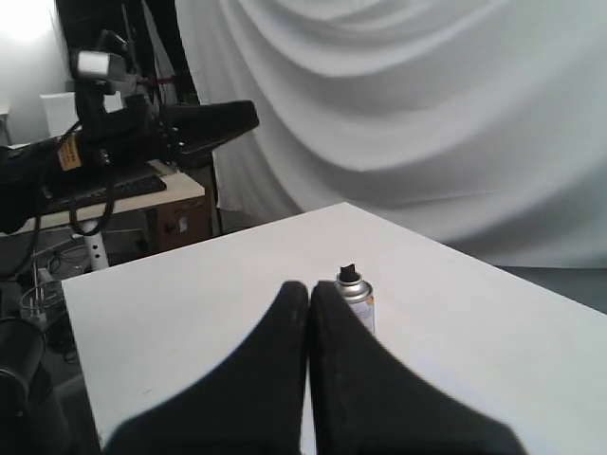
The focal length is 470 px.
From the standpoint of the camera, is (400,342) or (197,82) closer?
(400,342)

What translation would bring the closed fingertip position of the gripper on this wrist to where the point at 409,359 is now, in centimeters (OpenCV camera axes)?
(14.2, 17.0, 51.5)

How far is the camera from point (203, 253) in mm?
1004

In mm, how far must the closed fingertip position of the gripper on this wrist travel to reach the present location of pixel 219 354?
594

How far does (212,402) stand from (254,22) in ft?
5.753

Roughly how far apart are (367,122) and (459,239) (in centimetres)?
42.3

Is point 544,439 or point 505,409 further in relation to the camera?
point 505,409

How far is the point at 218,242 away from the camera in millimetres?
1058

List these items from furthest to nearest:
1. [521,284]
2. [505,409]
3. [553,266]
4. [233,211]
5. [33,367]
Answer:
1. [233,211]
2. [553,266]
3. [521,284]
4. [505,409]
5. [33,367]

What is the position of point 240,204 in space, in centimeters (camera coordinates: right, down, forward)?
(-34.2, -2.6, 254.9)

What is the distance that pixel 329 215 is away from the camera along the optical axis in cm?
116.5

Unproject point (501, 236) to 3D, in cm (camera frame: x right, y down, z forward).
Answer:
(46.1, 6.4, 109.3)

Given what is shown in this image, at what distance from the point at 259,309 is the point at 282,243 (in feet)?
0.882

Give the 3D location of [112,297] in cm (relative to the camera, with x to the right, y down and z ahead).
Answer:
(-34.5, 16.0, 85.3)

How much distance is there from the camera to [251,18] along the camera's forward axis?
1.676 metres

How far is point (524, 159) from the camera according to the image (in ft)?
3.209

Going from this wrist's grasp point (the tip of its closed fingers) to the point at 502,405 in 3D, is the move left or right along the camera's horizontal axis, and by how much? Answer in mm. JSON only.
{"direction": "right", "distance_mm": 231}

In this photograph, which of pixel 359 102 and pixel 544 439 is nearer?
pixel 544 439

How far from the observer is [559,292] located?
103.3cm

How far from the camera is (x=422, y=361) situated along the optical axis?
2.066ft

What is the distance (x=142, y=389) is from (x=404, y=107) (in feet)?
2.973

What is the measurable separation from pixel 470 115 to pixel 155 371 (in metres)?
0.821

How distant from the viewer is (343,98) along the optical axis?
140.0cm

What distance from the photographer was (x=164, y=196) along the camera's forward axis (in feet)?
5.030

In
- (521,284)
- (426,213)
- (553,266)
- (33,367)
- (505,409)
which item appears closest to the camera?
(33,367)

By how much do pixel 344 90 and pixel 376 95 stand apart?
0.434ft

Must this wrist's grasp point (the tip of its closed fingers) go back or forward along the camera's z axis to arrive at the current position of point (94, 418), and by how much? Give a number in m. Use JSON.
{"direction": "forward", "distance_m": 0.453}
